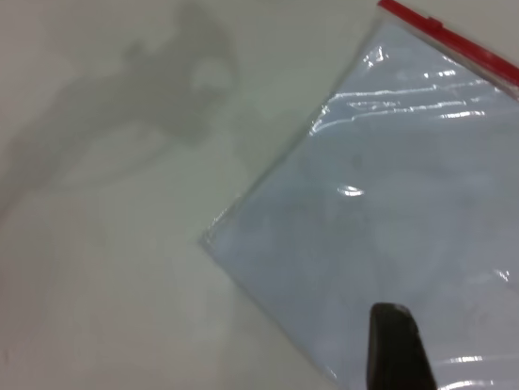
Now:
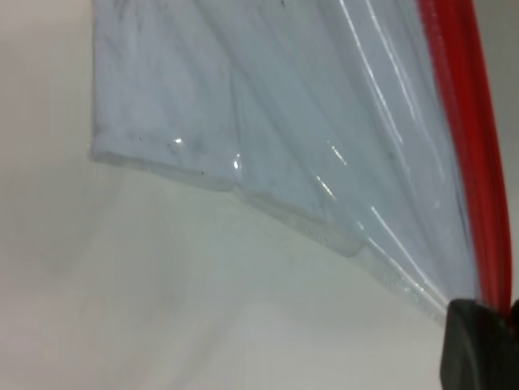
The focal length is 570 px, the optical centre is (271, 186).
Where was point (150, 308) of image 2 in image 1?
out of view
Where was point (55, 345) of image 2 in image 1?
out of view
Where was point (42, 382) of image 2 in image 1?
out of view
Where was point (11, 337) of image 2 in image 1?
out of view
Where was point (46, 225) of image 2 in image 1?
out of view
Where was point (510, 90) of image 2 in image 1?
out of view
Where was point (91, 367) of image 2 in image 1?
out of view
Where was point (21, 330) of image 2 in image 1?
out of view
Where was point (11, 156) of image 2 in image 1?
out of view
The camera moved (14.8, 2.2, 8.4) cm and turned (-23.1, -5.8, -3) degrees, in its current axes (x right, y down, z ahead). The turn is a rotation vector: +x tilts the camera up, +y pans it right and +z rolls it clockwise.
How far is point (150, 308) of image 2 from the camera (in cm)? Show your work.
Match in image 1: out of view, so can't triangulate
Depth by eye ~ 25.1 cm
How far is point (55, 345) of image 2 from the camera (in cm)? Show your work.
Match in image 1: out of view, so can't triangulate
Depth by eye ~ 27.6 cm
